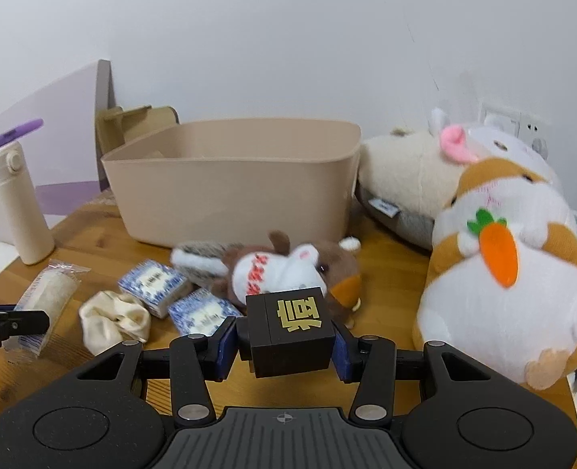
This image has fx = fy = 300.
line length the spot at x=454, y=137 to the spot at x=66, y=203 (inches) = 34.1
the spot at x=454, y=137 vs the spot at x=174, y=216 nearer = spot at x=454, y=137
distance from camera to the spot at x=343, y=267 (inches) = 8.4
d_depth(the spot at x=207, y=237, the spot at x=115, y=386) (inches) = 9.7
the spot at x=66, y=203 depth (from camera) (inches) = 25.8
